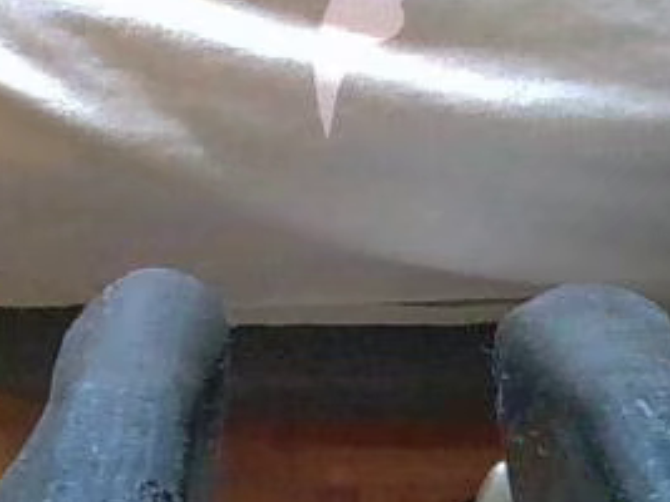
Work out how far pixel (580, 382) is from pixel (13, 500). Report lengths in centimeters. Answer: 4.3 centimeters
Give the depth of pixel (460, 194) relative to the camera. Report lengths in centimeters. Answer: 30.3 centimeters
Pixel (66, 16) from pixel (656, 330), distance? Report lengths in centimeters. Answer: 22.0 centimeters
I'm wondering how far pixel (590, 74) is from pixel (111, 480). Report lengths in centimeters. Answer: 23.0 centimeters
